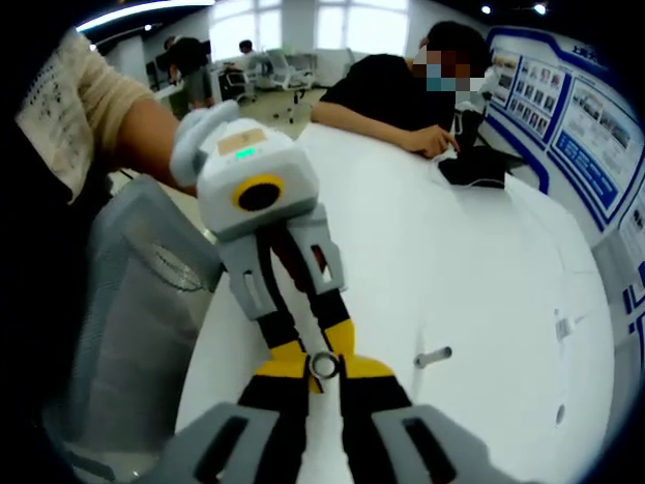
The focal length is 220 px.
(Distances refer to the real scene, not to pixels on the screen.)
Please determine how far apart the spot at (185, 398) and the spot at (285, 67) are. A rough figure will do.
269 cm
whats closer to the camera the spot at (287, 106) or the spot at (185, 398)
The spot at (185, 398)
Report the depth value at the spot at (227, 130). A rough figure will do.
10 cm
